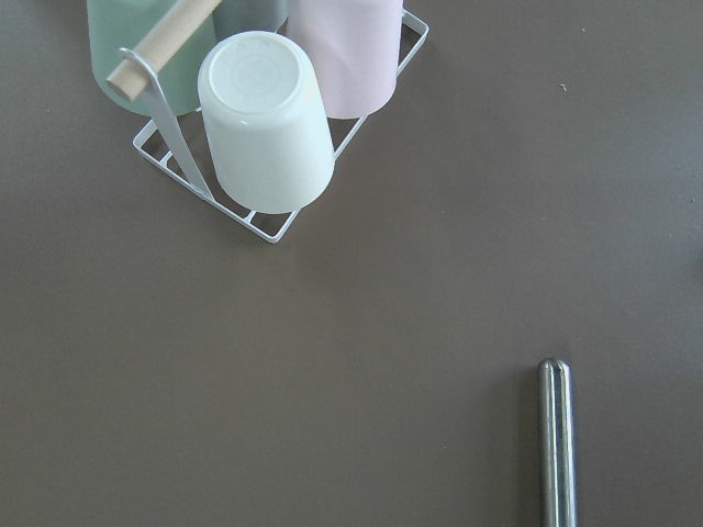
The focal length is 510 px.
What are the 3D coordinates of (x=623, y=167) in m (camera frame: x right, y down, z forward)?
(0.233, -0.085, 0.438)

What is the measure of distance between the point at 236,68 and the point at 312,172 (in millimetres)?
70

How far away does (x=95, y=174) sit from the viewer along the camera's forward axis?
0.393 m

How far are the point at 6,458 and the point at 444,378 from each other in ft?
1.027

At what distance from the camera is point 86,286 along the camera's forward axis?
0.376 meters

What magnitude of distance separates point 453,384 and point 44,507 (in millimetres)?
298

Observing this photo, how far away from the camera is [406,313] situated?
395 mm

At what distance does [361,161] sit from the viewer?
1.366 feet

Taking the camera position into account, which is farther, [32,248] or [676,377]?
[676,377]

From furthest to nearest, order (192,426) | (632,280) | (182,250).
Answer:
(632,280)
(182,250)
(192,426)

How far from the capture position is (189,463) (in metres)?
0.358

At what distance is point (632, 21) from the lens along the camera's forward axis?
1.539 feet

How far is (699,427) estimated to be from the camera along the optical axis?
1.309 ft

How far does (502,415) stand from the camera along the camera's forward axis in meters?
0.386

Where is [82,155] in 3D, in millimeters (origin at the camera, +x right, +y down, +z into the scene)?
(-208, -86, 395)

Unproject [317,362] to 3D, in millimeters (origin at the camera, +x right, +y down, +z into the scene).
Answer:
(-25, 72, 381)

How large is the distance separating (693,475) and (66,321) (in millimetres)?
486

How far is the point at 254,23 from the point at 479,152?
0.206 meters

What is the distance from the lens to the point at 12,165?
38.8 cm

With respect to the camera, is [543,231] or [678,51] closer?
[543,231]

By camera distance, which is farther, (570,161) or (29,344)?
(570,161)

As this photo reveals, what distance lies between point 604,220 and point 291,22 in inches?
11.74

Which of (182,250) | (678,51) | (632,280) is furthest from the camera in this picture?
(678,51)
